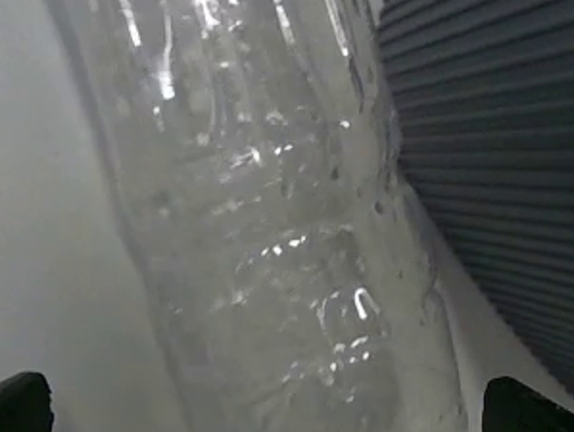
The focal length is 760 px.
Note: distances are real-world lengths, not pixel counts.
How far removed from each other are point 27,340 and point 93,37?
7.5 centimetres

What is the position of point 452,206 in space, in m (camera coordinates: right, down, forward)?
(0.043, -0.002, 0.199)

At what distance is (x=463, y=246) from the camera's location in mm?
210

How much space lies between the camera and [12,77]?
7.09 inches

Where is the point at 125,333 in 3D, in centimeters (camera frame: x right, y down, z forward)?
(-4.1, 3.0, 19.2)

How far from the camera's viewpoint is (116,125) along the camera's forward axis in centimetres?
19.0

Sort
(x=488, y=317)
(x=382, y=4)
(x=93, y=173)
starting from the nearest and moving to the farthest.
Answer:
(x=93, y=173), (x=382, y=4), (x=488, y=317)

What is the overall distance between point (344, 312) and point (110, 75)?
0.288 ft

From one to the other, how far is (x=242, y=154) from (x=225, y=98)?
0.58 inches

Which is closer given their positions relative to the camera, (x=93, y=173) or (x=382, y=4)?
(x=93, y=173)

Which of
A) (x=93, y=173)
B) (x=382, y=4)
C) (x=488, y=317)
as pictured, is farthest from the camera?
(x=488, y=317)

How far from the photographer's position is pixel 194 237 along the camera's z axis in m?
0.198

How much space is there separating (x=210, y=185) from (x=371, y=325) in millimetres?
61

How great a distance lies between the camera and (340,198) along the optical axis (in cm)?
21.1

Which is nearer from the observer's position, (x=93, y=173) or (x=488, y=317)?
(x=93, y=173)

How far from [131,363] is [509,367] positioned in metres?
0.123

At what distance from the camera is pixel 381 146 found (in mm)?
217

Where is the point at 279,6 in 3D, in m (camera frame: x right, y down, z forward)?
(-0.002, -0.055, 0.206)

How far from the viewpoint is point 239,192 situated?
200 mm

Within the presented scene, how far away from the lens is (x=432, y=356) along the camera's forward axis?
226 millimetres

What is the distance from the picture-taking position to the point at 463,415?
23.3 cm

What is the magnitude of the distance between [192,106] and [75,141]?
0.100ft
